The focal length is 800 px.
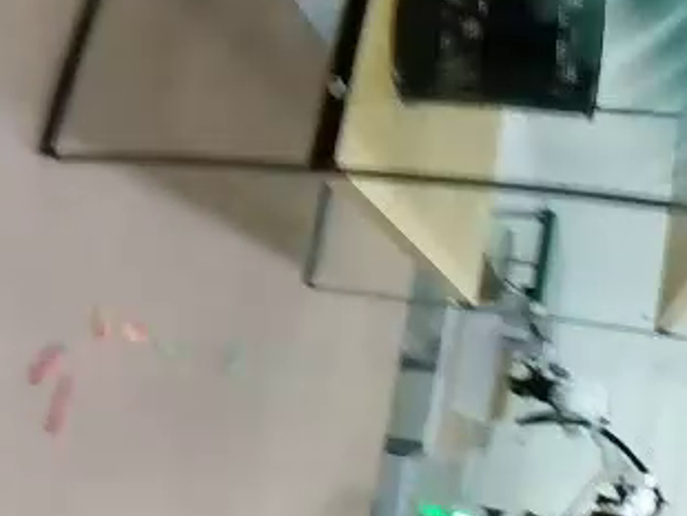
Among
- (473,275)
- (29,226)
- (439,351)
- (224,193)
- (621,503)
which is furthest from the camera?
(439,351)

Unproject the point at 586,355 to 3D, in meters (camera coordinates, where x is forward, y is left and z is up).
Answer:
(3.562, -1.116, -0.441)

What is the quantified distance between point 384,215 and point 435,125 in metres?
0.09

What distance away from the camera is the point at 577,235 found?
12.142 ft

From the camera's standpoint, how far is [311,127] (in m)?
0.72

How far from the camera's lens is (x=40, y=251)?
402 millimetres

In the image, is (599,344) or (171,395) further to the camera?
(599,344)

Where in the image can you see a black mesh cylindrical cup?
(497, 32)

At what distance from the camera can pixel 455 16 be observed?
386mm

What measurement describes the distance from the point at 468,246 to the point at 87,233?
0.32 meters

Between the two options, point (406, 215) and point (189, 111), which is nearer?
point (406, 215)

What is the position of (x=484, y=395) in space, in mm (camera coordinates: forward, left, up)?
(2250, -401, -392)

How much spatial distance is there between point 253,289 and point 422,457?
139.8 cm

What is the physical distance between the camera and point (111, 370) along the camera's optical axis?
0.48 meters

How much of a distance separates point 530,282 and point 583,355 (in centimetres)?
157.0

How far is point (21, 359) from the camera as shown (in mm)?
393

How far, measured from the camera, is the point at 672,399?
339.5 cm

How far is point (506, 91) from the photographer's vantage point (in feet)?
1.29
